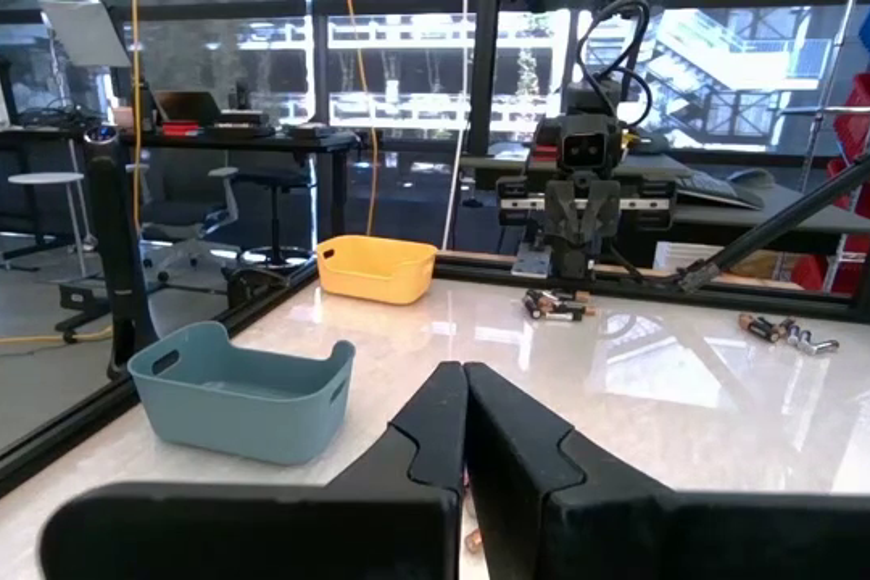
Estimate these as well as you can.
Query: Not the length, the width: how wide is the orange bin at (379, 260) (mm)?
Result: 150 mm.
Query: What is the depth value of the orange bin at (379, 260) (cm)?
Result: 73.9 cm.
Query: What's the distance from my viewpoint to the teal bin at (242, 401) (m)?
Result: 0.338 m.
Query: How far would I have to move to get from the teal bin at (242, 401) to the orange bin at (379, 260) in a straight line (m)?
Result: 0.425 m.
